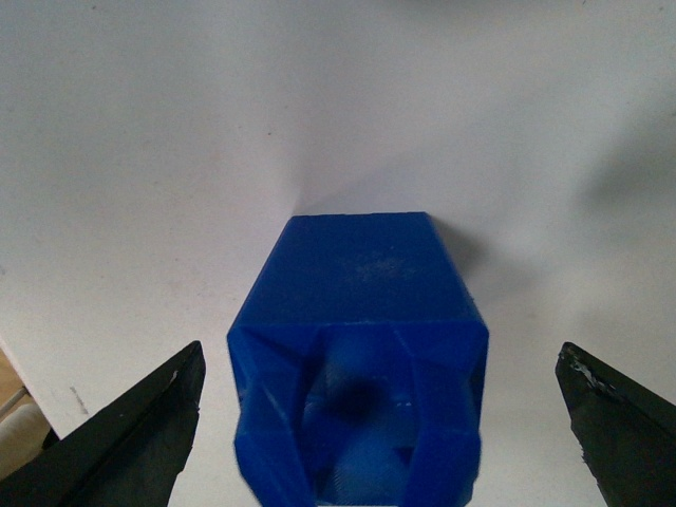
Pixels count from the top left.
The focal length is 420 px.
Taking 0.18 m as the threshold, is the surface at 592,466 beyond it from the camera? Return a boolean. false
Taking 0.18 m as the threshold, is the surface at 146,458 beyond it from the camera? Return a boolean. false
Taking 0.08 m as the threshold, is the surface at 569,265 beyond it from the camera? Return a boolean. true
Taking 0.15 m as the threshold, is the surface at 326,254 beyond it from the camera? Return a boolean. false
Taking 0.07 m as the threshold, is the surface at 456,186 beyond it from the camera? Return a boolean. true
